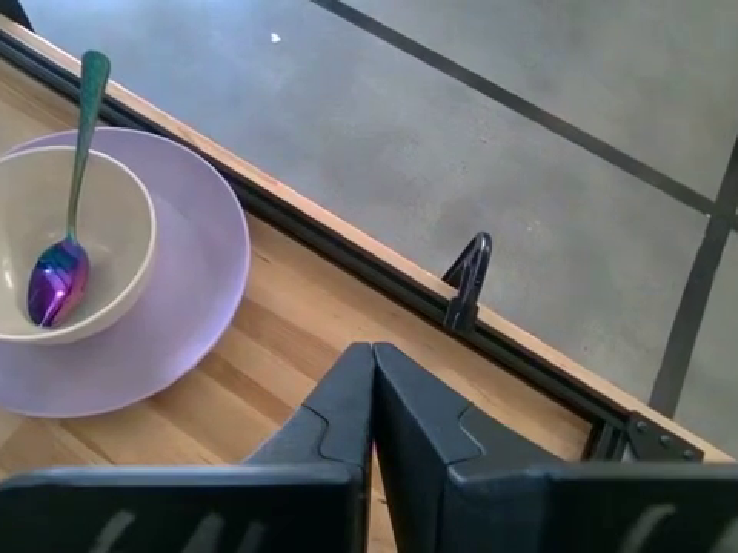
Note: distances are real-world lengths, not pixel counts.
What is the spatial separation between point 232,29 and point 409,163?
2.719 feet

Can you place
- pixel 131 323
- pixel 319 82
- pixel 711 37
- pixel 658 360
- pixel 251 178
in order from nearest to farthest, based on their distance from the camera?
1. pixel 131 323
2. pixel 251 178
3. pixel 658 360
4. pixel 319 82
5. pixel 711 37

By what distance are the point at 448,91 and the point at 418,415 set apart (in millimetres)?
1832

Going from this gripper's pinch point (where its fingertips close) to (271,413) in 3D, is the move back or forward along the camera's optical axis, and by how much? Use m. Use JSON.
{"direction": "forward", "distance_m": 0.279}

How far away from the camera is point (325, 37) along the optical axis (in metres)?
1.789

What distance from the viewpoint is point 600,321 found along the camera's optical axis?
148.7 cm

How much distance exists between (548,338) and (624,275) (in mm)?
371

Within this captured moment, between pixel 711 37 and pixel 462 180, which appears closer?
pixel 462 180

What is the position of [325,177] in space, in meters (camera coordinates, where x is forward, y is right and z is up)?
(1.503, -0.136, 0.300)

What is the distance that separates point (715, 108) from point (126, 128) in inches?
89.70

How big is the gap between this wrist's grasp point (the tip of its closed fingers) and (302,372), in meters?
0.310

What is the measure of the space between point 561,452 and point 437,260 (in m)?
1.043

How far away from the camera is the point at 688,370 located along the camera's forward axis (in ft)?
4.881

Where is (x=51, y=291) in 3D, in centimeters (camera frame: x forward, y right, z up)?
(34.7, -23.5, -1.1)

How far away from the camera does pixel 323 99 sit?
1649 millimetres

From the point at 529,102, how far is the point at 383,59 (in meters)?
0.541

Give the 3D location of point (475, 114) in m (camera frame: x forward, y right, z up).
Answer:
(1.736, 0.361, 0.555)

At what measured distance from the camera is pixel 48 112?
461mm

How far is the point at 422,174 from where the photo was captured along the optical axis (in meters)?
1.575

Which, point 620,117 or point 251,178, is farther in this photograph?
point 620,117

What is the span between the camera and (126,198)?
36.4cm

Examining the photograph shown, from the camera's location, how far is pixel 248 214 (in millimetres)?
456

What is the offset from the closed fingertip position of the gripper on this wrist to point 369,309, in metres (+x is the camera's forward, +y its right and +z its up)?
(0.335, -0.002, -0.011)

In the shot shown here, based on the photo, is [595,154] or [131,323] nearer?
[131,323]

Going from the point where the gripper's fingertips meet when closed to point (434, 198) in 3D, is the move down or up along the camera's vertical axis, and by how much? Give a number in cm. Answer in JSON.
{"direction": "up", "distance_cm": 25.6}

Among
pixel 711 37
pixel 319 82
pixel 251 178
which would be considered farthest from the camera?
pixel 711 37

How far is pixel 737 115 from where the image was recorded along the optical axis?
6.690 ft
